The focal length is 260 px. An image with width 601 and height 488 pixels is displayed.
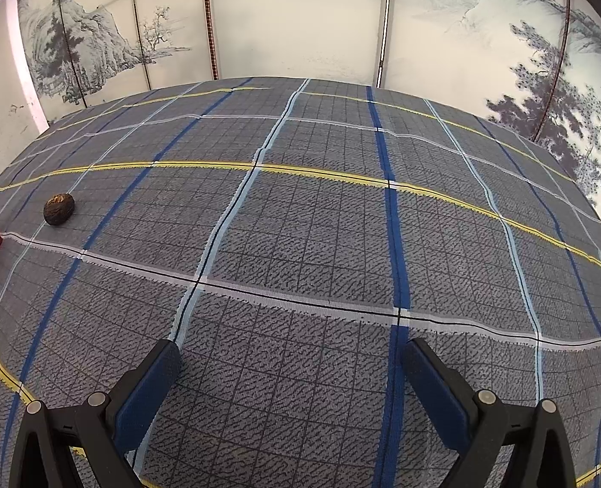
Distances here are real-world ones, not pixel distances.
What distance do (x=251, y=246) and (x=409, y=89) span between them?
721 mm

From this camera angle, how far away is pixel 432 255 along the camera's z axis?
0.148 m

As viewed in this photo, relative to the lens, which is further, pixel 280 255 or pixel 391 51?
pixel 391 51

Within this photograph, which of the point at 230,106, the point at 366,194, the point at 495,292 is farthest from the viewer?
the point at 230,106

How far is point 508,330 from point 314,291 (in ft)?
0.396

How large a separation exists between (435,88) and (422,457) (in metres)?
0.790

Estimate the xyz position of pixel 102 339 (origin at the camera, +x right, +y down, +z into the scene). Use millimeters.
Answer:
(-106, 49, 105)

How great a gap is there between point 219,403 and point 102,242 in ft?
0.462

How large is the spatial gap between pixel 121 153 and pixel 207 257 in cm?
21.0

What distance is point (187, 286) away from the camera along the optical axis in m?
0.130

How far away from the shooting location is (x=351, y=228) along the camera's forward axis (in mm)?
160

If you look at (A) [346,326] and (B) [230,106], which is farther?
(B) [230,106]

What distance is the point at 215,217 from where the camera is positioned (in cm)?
16.4

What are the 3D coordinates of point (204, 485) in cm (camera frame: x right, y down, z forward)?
(-3.8, 9.6, 6.6)

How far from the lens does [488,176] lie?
222mm

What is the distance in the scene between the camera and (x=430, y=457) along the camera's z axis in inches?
2.93

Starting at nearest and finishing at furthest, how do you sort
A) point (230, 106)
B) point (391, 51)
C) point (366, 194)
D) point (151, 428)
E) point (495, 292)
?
point (151, 428) → point (495, 292) → point (366, 194) → point (230, 106) → point (391, 51)

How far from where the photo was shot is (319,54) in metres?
0.604

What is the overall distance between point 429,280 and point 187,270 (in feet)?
0.446

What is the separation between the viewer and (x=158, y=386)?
76 mm

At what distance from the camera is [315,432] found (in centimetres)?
8.5

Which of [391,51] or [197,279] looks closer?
[197,279]

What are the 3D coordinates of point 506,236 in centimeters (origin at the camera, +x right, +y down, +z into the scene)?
(16.5, -1.0, 16.4)
